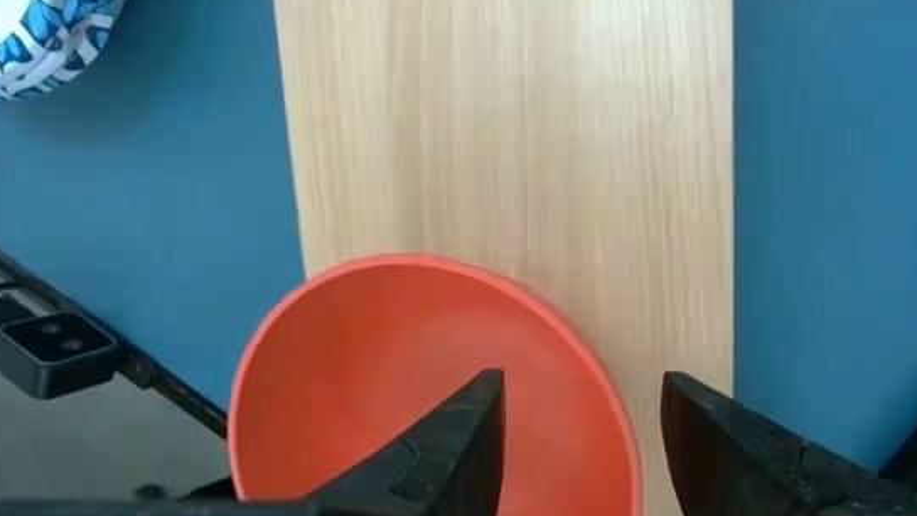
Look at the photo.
Prompt: Which way across the photo must the red bowl at pixel column 386, row 331 be dragged so that it reaches the blue-and-white patterned bowl at pixel column 53, row 44? Answer right or left. Return JSON.
Response: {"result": "left"}

Prompt: Gripper should close in on the blue-and-white patterned bowl at pixel column 53, row 44. Down or up in the image? Return JSON.
Response: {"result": "up"}

Prompt: Judging by the image, which way, down or up, should the blue-and-white patterned bowl at pixel column 53, row 44 go to reach the red bowl at pixel column 386, row 331? Return JSON.
Response: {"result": "down"}

